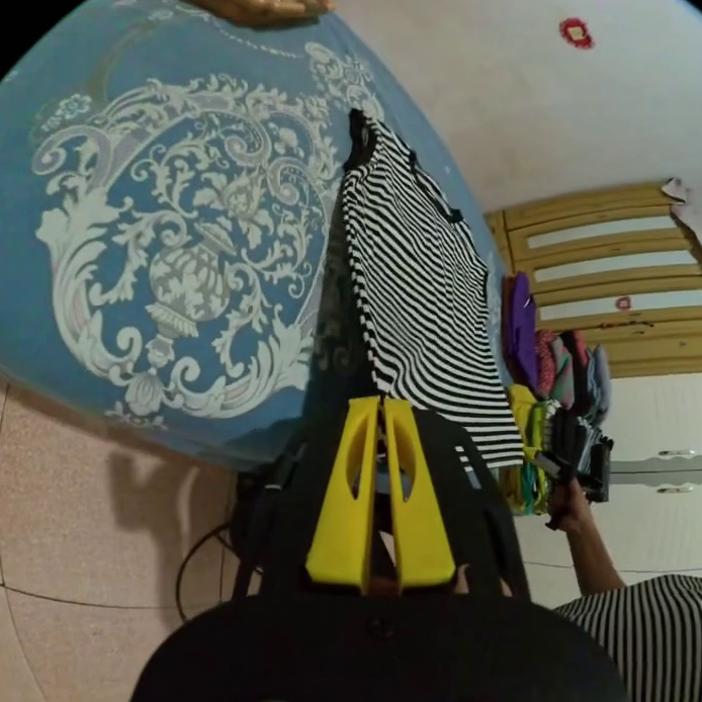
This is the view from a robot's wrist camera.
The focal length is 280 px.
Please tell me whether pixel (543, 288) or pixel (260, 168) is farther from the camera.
Probably pixel (543, 288).
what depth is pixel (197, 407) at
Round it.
Roughly 21 cm from the viewpoint.
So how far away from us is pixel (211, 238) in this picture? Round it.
I'd say 24 cm.
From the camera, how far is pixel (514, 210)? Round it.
Roughly 242 cm from the viewpoint.
